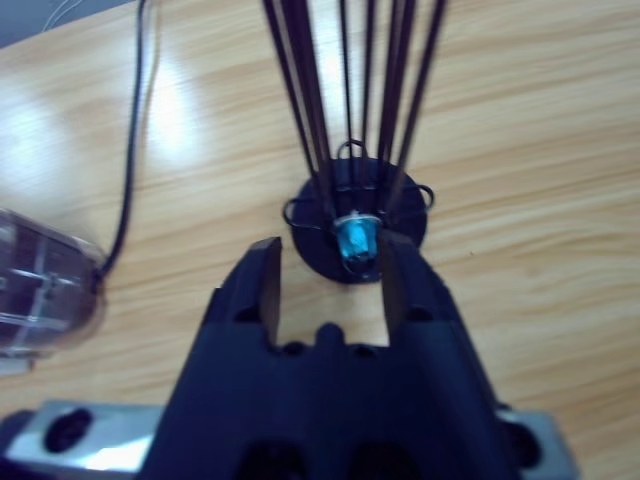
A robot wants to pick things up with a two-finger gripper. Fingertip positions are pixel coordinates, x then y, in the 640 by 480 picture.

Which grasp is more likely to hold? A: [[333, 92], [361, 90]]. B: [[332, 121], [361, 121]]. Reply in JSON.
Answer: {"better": "A", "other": "blocked"}

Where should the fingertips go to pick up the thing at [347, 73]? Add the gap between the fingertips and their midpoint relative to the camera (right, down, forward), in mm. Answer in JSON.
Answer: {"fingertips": [[333, 97], [362, 95]], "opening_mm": 27, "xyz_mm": [18, -149, 279]}

